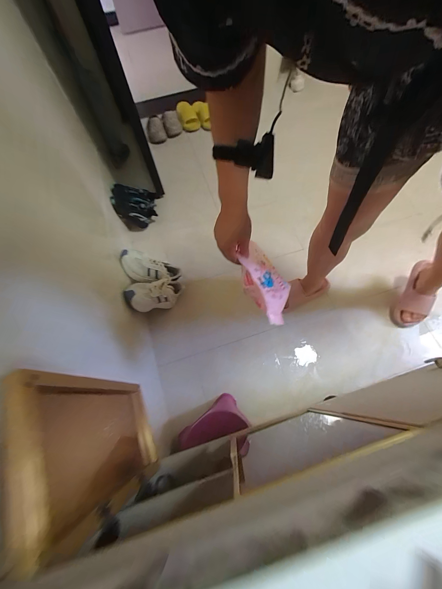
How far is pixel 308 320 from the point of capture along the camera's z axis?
0.988 meters

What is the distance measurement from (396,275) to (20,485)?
1.241m

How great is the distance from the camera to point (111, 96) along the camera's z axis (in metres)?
1.285

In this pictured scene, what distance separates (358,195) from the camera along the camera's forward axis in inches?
17.57

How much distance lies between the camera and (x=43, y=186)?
550 millimetres

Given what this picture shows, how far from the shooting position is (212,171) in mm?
1407

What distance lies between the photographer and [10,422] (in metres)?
0.249

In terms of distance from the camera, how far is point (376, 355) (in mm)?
919

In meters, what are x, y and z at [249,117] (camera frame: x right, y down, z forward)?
(0.044, -0.277, 0.382)

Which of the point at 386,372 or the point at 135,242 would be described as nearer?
the point at 386,372

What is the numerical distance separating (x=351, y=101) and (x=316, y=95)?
69.4cm

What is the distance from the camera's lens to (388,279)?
102.6 centimetres

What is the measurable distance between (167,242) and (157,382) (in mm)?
683

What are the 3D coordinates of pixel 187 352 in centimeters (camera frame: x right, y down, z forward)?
(-13.7, 23.4, 98.4)

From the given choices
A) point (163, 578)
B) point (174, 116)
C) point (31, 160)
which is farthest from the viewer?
point (174, 116)

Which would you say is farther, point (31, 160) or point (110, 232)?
point (110, 232)

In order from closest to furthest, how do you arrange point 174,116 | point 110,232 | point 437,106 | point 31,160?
point 437,106 → point 31,160 → point 110,232 → point 174,116

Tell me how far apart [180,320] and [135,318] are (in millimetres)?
200

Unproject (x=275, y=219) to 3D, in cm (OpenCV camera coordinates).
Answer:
(25.3, -34.7, 112.1)

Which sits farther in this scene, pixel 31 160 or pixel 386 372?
pixel 386 372

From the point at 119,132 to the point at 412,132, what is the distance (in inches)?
55.78

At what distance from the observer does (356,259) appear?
1067mm

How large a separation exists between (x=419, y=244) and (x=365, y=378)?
1.936ft
